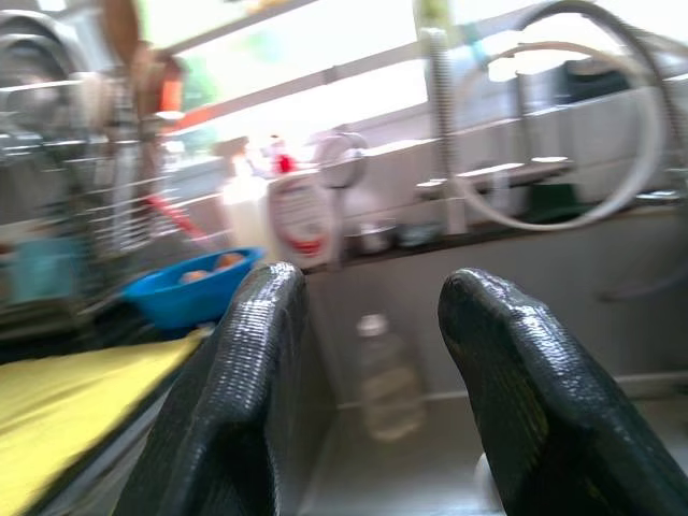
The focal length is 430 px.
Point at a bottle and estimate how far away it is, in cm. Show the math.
Pixel: (387, 376)
Edges: (383, 313), (396, 440)
Span in pixels = √((396 − 383)² + (440 − 313)²) = 128 px
Real span ≈ 16.1 cm
Distance from the camera = focal length × real span ÷ span in pixels = 430 × 16.1 ÷ 128 = 54.1 cm
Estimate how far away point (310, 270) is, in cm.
59.0
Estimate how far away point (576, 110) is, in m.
0.513
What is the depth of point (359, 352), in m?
0.533
